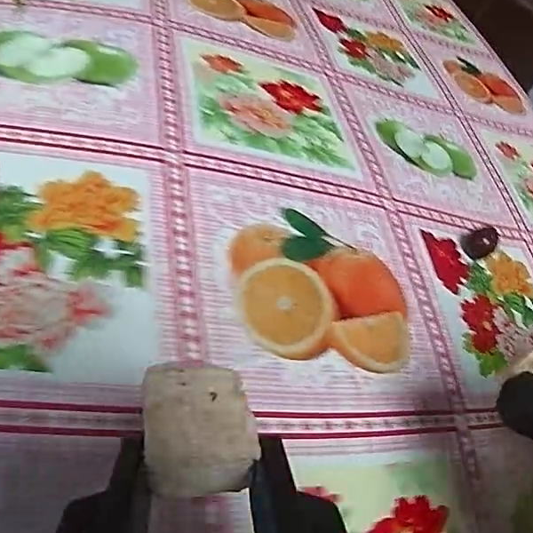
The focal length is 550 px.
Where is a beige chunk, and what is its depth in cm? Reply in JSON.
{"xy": [202, 438], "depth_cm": 10.7}
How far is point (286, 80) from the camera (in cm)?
31.1
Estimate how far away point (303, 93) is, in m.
0.311
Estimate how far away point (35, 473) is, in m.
0.150
